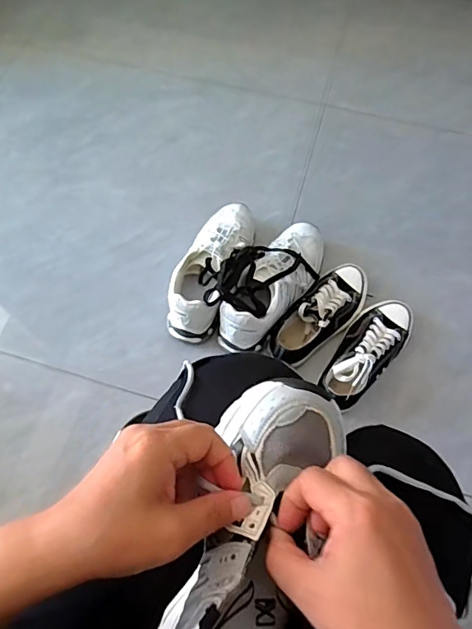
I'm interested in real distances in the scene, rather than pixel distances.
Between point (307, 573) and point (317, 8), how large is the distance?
143.2 cm

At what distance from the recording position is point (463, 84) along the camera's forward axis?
1167mm

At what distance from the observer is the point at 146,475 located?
0.26 metres

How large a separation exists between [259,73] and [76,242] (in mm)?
644

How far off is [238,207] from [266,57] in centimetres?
53.6

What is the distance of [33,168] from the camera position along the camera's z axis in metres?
1.00

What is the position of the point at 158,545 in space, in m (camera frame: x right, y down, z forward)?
(-0.042, 0.122, 0.253)

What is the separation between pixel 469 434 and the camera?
0.80 meters

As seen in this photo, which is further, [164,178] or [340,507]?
[164,178]

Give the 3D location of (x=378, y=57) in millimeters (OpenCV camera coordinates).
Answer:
(368, -664, 1199)

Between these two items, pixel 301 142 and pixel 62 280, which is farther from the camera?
pixel 301 142

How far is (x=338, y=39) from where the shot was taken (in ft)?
3.99

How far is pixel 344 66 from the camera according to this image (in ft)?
3.90

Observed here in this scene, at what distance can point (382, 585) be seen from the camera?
0.780 feet

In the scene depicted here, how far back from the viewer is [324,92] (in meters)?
1.16

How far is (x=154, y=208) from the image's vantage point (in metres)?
0.97

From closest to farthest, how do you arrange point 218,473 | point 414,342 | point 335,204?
point 218,473, point 414,342, point 335,204

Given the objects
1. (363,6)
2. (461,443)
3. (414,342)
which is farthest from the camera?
(363,6)

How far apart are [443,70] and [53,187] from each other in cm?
100.0

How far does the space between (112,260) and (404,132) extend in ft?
2.45

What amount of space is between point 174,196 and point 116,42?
2.120ft

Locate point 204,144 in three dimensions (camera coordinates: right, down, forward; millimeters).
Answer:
(-73, -389, 1053)

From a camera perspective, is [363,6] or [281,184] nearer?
[281,184]
